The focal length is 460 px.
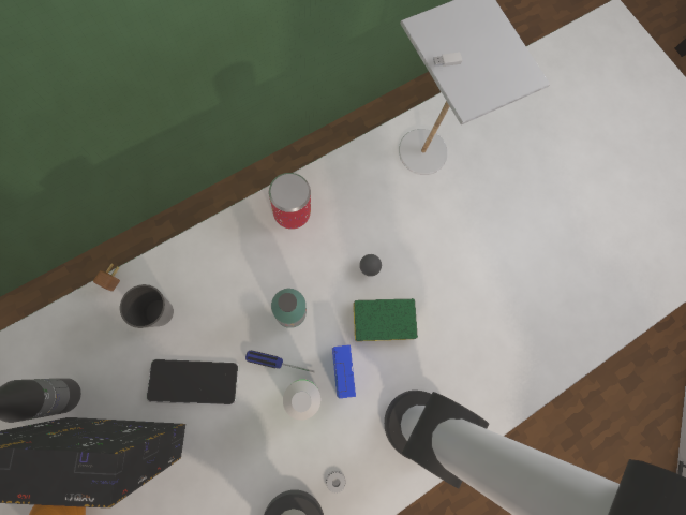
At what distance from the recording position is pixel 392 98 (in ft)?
5.49

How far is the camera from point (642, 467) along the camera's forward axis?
320mm

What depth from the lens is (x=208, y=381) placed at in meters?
0.82

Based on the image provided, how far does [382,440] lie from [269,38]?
2.961 feet

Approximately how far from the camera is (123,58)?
2.901ft

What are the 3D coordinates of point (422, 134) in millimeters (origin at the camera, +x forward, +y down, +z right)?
(966, -258, 168)

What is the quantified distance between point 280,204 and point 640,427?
1.39 m

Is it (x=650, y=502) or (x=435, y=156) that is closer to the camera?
(x=650, y=502)

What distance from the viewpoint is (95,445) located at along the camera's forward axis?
55.7cm

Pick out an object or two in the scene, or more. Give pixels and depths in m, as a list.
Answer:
- plug (107, 279): 0.818 m
- bottle (288, 307): 0.731 m
- can (291, 200): 0.802 m
- screwdriver (268, 361): 0.822 m

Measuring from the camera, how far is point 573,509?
1.184ft

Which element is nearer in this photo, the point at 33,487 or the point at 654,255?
the point at 33,487

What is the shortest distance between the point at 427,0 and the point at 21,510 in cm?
147.3

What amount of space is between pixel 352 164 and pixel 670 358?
4.323 feet

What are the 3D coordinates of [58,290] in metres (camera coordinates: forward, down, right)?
(1.427, 0.102, -0.884)

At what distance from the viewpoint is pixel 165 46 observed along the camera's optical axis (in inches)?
36.05

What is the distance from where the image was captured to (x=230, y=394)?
816mm

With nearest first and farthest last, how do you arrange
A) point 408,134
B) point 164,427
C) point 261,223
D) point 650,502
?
1. point 650,502
2. point 164,427
3. point 261,223
4. point 408,134
